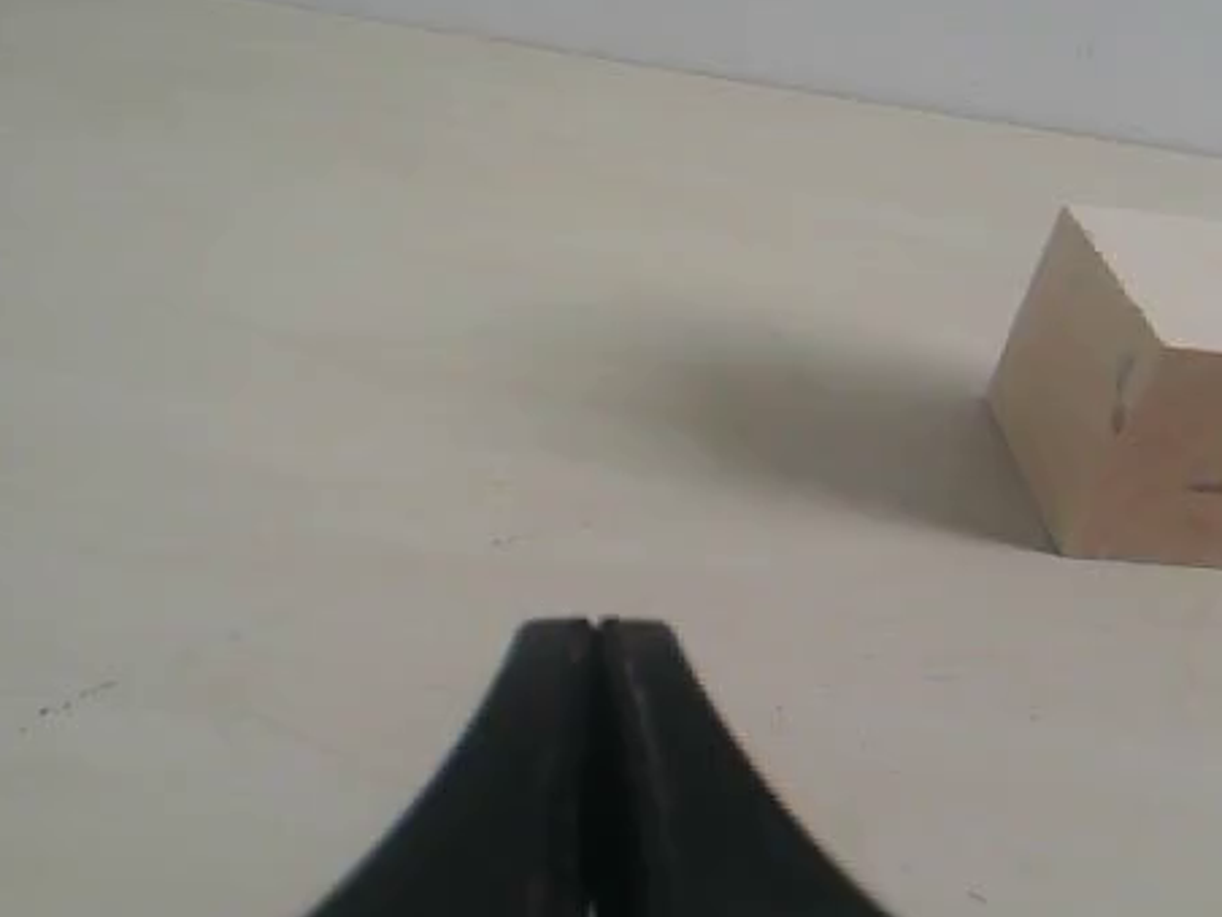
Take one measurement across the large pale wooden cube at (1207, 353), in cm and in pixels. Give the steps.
Real size ≈ 10.8 cm
Opposite edges: (1185, 567), (1221, 223)
Apparent size = sqrt((1221 - 1185)^2 + (567 - 223)^2) = 346 px
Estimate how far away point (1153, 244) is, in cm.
40.7
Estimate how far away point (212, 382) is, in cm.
41.5
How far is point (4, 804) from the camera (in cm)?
28.9
